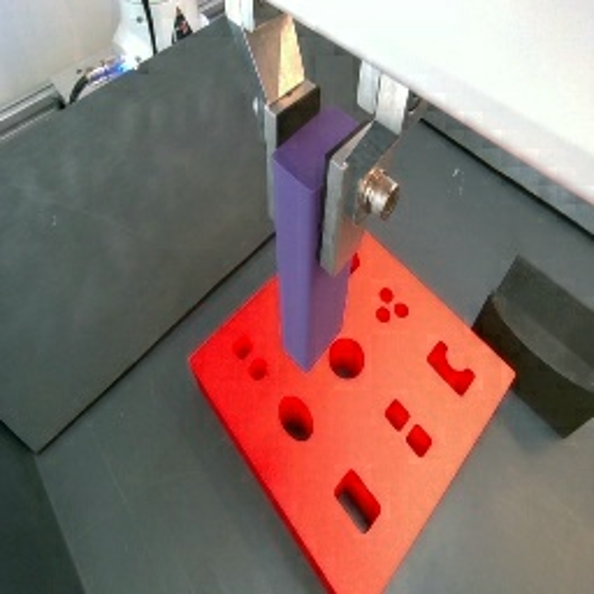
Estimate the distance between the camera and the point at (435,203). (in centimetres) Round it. Estimated at 52 cm.
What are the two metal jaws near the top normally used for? Gripping and holding objects
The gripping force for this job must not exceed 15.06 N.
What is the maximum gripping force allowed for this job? The maximum gripping force allowed is 15.06 N.
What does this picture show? A robot gripper holds a purple rectangular block above a red board with variously shaped holes, on a dark grey surface.
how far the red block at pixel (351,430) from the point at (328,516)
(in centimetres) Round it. I get 6 cm.
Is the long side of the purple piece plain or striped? Plain
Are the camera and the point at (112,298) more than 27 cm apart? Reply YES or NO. YES
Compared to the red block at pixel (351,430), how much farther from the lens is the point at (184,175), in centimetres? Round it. Around 10 cm, I think.
